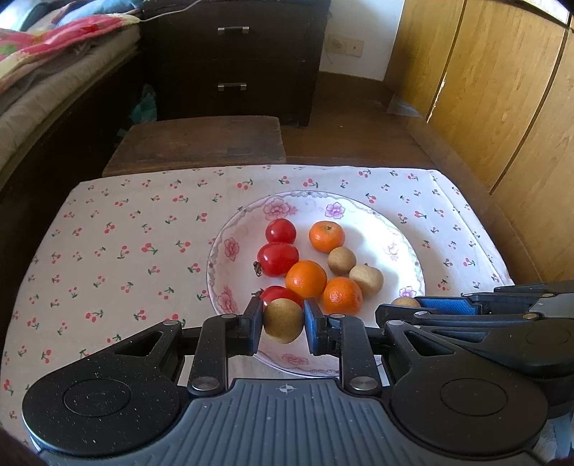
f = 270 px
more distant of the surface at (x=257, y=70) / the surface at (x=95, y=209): The surface at (x=257, y=70).
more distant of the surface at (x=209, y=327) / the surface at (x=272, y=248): The surface at (x=272, y=248).
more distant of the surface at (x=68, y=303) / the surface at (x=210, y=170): The surface at (x=210, y=170).
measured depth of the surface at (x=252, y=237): 25.1 cm.
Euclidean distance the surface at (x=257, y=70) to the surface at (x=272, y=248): 74.2 cm.
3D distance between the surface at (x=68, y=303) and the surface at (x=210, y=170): 23.5 cm.
